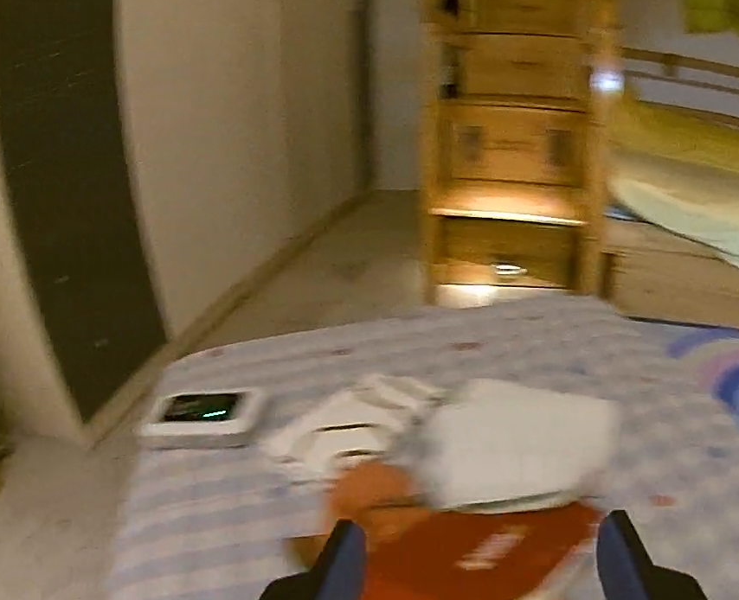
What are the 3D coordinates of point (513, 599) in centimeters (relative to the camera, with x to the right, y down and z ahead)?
(5.2, 11.2, 17.3)

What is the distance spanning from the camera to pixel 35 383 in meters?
1.028

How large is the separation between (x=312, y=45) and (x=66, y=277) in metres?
1.414

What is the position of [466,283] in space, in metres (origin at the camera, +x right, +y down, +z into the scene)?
(0.295, -0.053, 1.616)

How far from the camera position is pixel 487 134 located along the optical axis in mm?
1625

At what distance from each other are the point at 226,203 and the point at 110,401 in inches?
27.20

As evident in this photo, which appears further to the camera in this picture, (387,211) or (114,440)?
(387,211)

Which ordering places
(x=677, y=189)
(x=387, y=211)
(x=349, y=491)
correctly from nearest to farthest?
1. (x=349, y=491)
2. (x=677, y=189)
3. (x=387, y=211)

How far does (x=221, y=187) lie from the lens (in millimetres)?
1542

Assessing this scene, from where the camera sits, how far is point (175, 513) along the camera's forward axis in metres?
0.308

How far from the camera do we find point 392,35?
2.566 m

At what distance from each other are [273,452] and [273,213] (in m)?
1.607

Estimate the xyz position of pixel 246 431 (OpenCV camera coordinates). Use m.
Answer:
(-0.088, 0.088, 0.358)

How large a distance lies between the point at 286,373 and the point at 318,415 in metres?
0.089

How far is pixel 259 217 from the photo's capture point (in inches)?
69.63

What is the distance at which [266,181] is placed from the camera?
1793 mm

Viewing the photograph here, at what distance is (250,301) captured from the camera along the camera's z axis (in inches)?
67.03

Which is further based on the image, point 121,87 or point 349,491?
point 121,87

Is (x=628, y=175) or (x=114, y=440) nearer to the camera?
(x=114, y=440)

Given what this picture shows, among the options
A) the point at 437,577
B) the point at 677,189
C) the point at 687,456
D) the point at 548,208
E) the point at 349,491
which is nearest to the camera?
the point at 437,577

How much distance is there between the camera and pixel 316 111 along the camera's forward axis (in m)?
2.098

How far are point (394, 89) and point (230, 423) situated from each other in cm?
261.4

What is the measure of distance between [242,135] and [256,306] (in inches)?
21.47
